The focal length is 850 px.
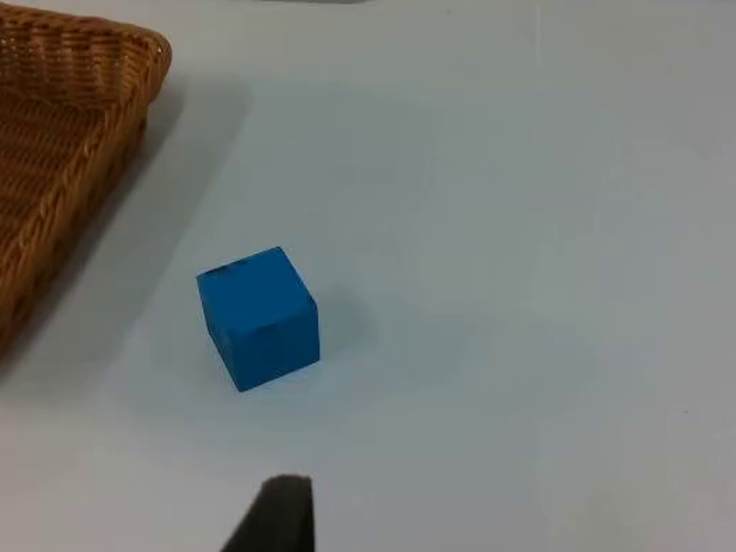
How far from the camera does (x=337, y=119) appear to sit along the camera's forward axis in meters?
0.620

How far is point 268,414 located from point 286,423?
12mm

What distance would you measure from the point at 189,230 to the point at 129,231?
3.8cm

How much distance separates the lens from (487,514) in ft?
1.361

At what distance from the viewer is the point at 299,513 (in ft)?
0.332

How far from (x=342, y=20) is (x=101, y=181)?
10.48 inches

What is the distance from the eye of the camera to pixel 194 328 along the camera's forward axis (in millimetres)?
492

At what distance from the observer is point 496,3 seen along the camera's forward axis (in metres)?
0.721

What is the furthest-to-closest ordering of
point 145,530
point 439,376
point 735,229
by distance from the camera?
point 735,229, point 439,376, point 145,530

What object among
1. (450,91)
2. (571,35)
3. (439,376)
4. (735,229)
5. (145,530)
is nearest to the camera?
(145,530)

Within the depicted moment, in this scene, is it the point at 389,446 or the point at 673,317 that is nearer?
the point at 389,446

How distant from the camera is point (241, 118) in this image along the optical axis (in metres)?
0.622

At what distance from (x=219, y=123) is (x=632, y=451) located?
1.183 feet

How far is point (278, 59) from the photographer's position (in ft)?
2.198

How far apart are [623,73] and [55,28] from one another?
16.16 inches

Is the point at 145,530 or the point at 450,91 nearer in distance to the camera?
the point at 145,530

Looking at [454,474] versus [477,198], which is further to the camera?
[477,198]

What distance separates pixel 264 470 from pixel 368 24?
408 millimetres

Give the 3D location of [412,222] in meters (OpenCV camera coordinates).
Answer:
(0.029, -0.035, 0.551)

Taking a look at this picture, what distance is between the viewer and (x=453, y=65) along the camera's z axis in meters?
0.664

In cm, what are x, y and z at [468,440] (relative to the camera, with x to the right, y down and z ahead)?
(5.2, 8.6, 44.3)

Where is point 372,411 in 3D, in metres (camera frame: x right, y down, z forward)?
(0.002, 0.073, 0.455)

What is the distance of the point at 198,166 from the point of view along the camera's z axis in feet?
1.926
